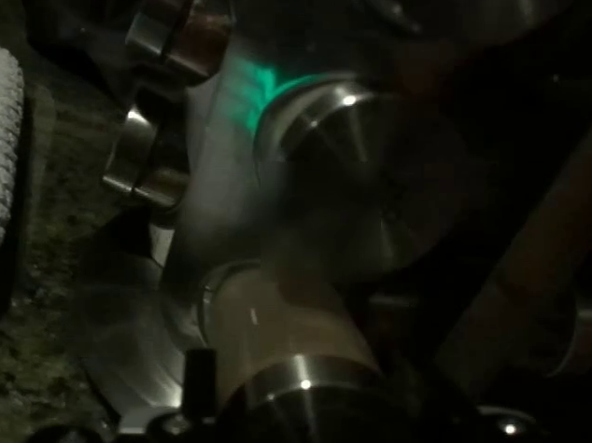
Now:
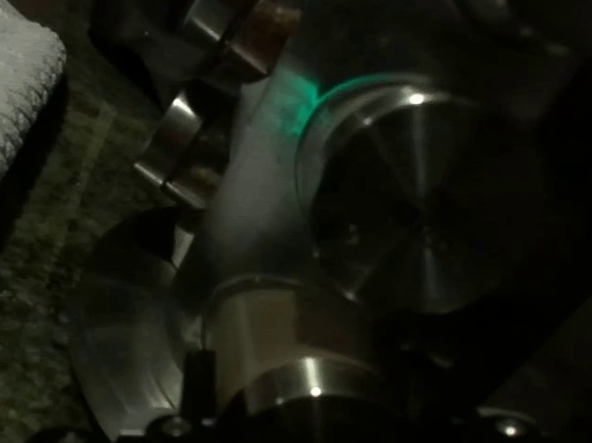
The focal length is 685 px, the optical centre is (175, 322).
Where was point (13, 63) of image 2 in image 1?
out of view
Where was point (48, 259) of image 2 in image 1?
[64, 254]
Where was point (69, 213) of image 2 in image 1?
[67, 211]
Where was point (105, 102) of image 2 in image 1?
[63, 103]
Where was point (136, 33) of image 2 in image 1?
[73, 32]
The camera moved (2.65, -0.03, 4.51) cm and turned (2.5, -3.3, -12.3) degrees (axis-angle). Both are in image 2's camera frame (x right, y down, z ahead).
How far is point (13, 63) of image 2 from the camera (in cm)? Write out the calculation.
Match in image 1: out of view, so can't triangulate
Estimated depth ≈ 34.6 cm
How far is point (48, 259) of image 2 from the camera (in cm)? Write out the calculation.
Match in image 1: (64, 254)
Lens distortion: small
With the camera's turn undone = (64, 254) rotated by (-2.5, 3.3, 12.3) degrees = (118, 267)
Disparity in x = 118 − 48 = 70 px
Pixels from centre = 118 − 175 = -57 px
Depth = (focal length × move right − pixels from centre × move ahead) / disparity = (685 × 2.65 − (-57) × 4.51) / 70 = (1815.25 − (-257.07)) / 70 = 2072.32 / 70 = 29.6 cm
